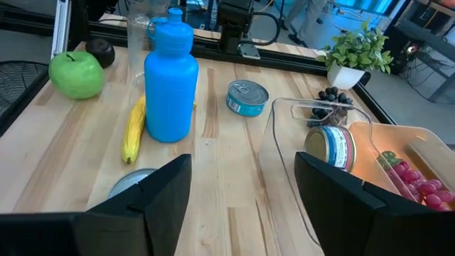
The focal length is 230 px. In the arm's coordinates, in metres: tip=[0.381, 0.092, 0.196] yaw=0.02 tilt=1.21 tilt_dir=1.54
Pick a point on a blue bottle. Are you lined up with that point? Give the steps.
Blue bottle: pixel (171, 67)
Spot straight below the gripper: below the picture
Error right in the picture: about -0.072 m
Error up in the picture: about 0.196 m
Picture right, in the arm's axes = (cos(yaw), sin(yaw)) = (cos(0.02), sin(0.02)) = (1.000, 0.020)
Picture up, in the arm's axes = (-sin(yaw), cos(yaw)) = (-0.020, 1.000)
Move = error right * picture right + error up * picture up = -0.072 * (1.000, 0.020) + 0.196 * (-0.020, 1.000) = (-0.076, 0.195) m
Target = tip + move = (0.381, 0.092) + (-0.076, 0.195) = (0.305, 0.287) m
Length of the move = sqrt((-0.076)^2 + 0.195^2) = 0.209 m
Lined up (within 0.02 m)? 0.209 >= 0.02, so no
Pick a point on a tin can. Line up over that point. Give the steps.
Tin can: pixel (247, 98)
Spot straight below the gripper: below the picture
Error right in the picture: about 0.055 m
Error up in the picture: about 0.312 m
Picture right, in the arm's axes = (cos(yaw), sin(yaw)) = (cos(0.02), sin(0.02)) = (1.000, 0.020)
Picture up, in the arm's axes = (-sin(yaw), cos(yaw)) = (-0.020, 1.000)
Move = error right * picture right + error up * picture up = 0.055 * (1.000, 0.020) + 0.312 * (-0.020, 1.000) = (0.049, 0.313) m
Target = tip + move = (0.381, 0.092) + (0.049, 0.313) = (0.430, 0.405) m
Length of the move = sqrt(0.049^2 + 0.313^2) = 0.317 m
Lined up to begin with (within 0.02 m)? 0.317 >= 0.02, so no
